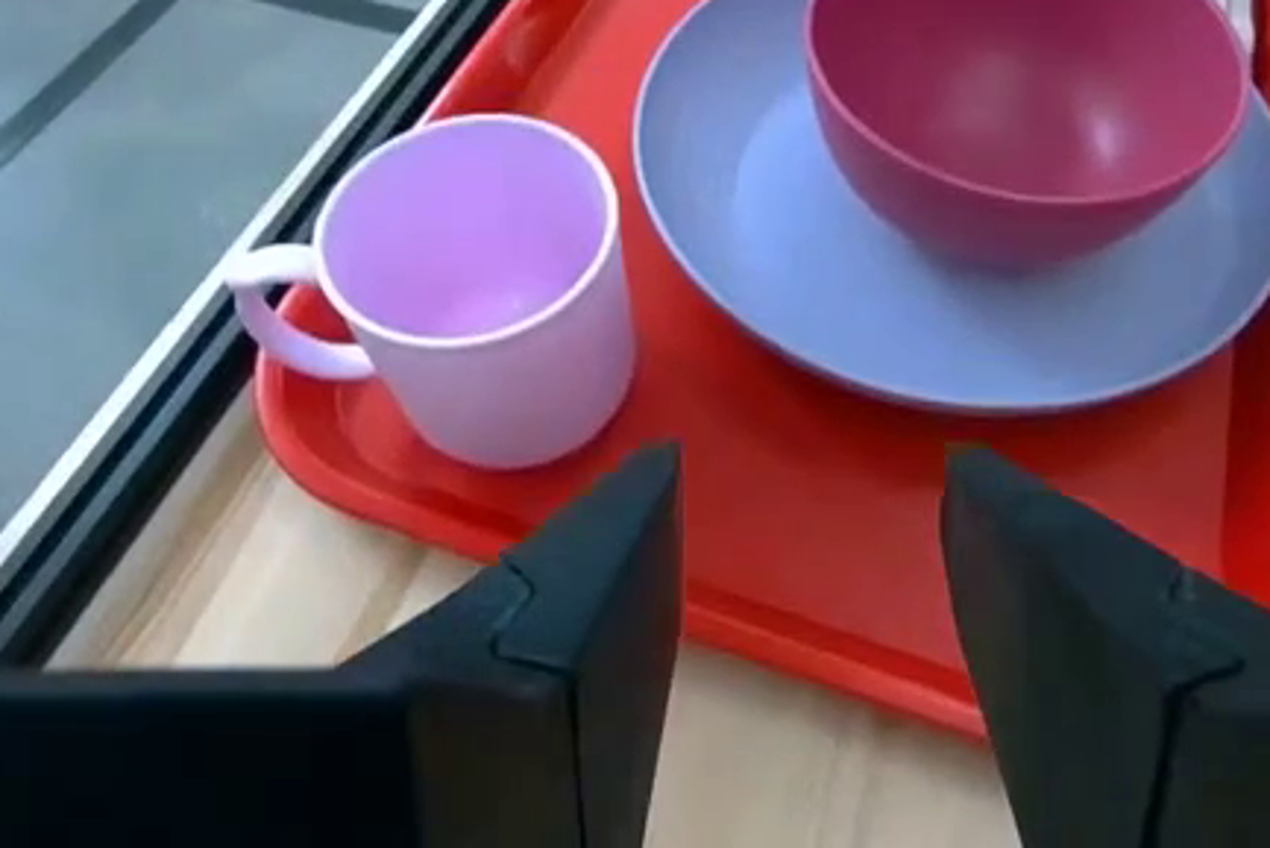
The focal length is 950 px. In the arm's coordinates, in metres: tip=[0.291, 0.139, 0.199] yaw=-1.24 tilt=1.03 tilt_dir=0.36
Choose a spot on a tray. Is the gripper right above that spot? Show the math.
Tray: at (808, 462)
Spot straight below the gripper: (808, 844)
Offset right in the image ≈ 0.005 m
Offset up in the image ≈ 0.117 m
Image right, in the arm's axes = (cos(yaw), sin(yaw)) = (cos(-1.24), sin(-1.24)) = (0.325, -0.946)
Image up, in the arm's axes = (-sin(yaw), cos(yaw)) = (0.946, 0.325)
Move = offset right × image right + offset up × image up = 0.005 × (0.325, -0.946) + 0.117 × (0.946, 0.325) = (0.112, 0.033) m
Goal = tip + move = (0.291, 0.139) + (0.112, 0.033) = (0.403, 0.172) m
Distance to move = √(0.112² + 0.033²) = 0.117 m
Lined up (within 0.02 m)? 0.117 ≥ 0.02, so no
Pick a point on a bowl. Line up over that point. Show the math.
Bowl: at (1030, 68)
Spot straight below the gripper: (808, 844)
Offset right in the image ≈ 0.100 m
Offset up in the image ≈ 0.268 m
Image right, in the arm's axes = (cos(yaw), sin(yaw)) = (cos(-1.24), sin(-1.24)) = (0.325, -0.946)
Image up, in the arm's axes = (-sin(yaw), cos(yaw)) = (0.946, 0.325)
Move = offset right × image right + offset up × image up = 0.100 × (0.325, -0.946) + 0.268 × (0.946, 0.325) = (0.286, -0.007) m
Goal = tip + move = (0.291, 0.139) + (0.286, -0.007) = (0.577, 0.132) m
Distance to move = √(0.286² + (-0.007)²) = 0.286 m
Already lined up (within 0.02 m)? 0.286 ≥ 0.02, so no
